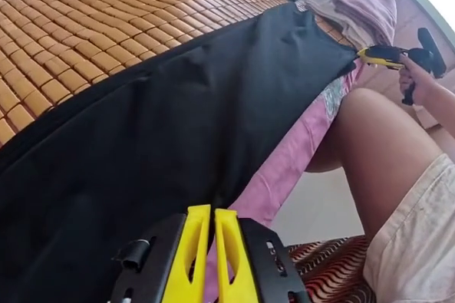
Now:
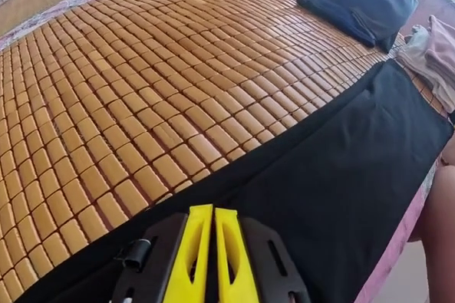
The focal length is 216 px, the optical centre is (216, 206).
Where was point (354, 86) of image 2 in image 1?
[248, 20]
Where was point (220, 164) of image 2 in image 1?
[102, 79]
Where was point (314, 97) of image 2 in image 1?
[201, 26]
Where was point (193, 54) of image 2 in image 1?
[92, 6]
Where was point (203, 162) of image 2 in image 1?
[87, 80]
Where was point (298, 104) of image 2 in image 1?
[184, 31]
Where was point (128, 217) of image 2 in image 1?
[18, 133]
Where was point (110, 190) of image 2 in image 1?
[5, 117]
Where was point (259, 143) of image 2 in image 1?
[141, 60]
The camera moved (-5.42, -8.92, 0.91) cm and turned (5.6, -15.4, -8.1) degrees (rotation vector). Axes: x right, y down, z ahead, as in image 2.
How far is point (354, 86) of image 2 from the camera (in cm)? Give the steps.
Same point in image 1: (248, 20)
Lens distortion: too large to triangulate
Depth ≈ 30.3 cm
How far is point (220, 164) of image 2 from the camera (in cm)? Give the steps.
Same point in image 1: (102, 79)
Lens distortion: too large to triangulate
Depth ≈ 22.8 cm
